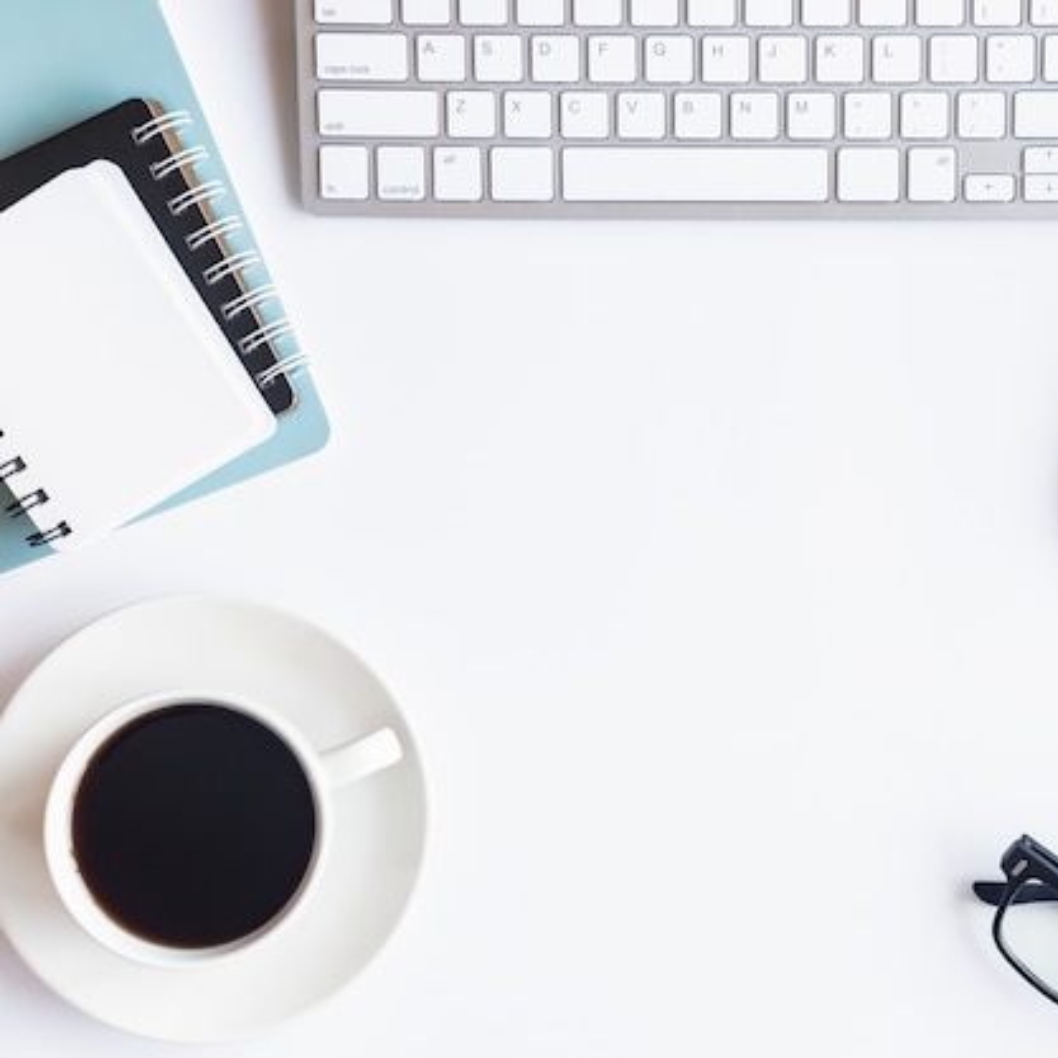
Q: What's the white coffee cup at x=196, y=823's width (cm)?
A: 8.7 cm.
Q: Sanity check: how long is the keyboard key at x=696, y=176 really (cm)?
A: 8.7 cm.
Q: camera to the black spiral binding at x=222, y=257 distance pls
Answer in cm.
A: 84.3 cm.
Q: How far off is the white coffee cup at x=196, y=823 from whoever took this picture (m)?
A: 0.829 m.
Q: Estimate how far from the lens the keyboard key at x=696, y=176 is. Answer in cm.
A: 83.8 cm.
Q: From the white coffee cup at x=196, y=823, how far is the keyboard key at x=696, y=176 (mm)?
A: 266 mm.
